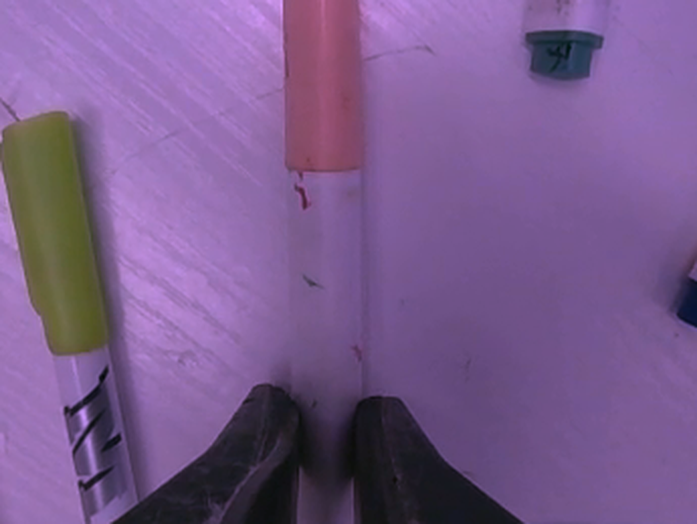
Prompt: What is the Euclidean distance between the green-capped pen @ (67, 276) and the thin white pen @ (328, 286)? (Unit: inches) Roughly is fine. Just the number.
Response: 2

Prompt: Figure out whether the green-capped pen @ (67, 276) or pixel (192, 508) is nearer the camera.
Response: pixel (192, 508)

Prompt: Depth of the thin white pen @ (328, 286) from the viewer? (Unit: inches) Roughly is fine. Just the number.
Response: 5

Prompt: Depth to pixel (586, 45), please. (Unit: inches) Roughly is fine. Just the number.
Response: 5

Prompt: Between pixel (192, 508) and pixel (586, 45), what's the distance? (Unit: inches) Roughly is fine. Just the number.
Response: 4

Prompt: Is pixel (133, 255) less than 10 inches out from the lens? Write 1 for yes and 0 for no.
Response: 1

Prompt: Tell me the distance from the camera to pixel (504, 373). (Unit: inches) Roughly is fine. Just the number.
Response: 6

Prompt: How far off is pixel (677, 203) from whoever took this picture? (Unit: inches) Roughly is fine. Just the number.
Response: 6

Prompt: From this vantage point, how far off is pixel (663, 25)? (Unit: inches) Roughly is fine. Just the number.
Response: 5

